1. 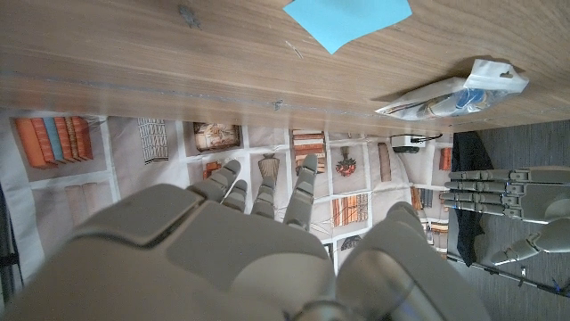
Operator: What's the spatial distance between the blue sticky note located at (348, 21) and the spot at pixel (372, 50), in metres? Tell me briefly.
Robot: 0.06 m
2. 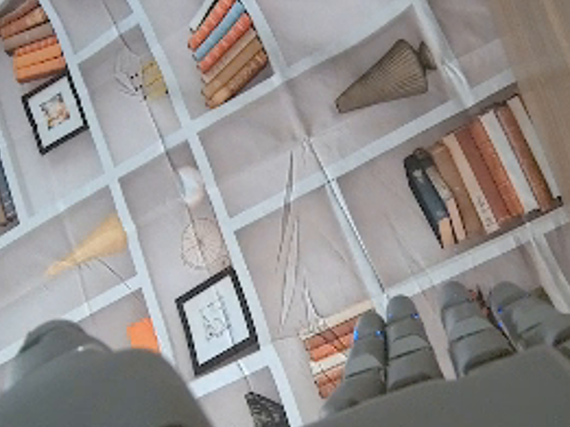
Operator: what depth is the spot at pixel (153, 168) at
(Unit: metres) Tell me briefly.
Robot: Depth: 0.75 m.
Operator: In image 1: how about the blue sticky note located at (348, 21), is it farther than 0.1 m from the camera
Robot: Yes.
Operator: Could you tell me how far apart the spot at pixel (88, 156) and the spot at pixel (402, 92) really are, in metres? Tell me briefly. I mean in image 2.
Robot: Best guess: 0.48 m.
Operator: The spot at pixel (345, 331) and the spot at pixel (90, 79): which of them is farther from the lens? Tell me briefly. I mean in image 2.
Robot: The spot at pixel (90, 79) is deeper.
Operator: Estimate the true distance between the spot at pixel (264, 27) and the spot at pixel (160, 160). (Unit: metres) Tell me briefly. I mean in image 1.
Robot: roughly 0.54 m
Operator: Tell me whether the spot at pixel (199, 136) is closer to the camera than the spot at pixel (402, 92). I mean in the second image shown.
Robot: No.
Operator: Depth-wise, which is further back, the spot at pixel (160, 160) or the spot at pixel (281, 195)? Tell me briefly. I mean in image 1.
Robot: The farther one is the spot at pixel (281, 195).
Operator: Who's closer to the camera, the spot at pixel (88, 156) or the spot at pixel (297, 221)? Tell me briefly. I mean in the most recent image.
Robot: The spot at pixel (297, 221) is the nearer one.
